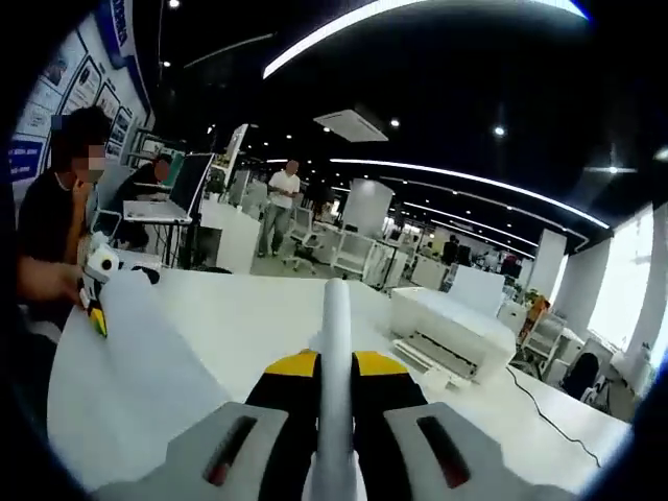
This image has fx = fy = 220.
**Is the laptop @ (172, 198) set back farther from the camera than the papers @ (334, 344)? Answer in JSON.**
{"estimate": true}

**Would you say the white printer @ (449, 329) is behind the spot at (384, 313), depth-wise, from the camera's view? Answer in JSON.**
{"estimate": false}

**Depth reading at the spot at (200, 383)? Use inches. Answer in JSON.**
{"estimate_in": 10.1}

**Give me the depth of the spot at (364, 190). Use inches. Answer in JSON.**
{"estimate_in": 212.2}

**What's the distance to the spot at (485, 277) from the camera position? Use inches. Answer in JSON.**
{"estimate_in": 28.2}

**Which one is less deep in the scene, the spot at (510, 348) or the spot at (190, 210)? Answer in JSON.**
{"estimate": "spot at (510, 348)"}

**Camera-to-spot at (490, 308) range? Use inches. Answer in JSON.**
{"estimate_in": 25.8}

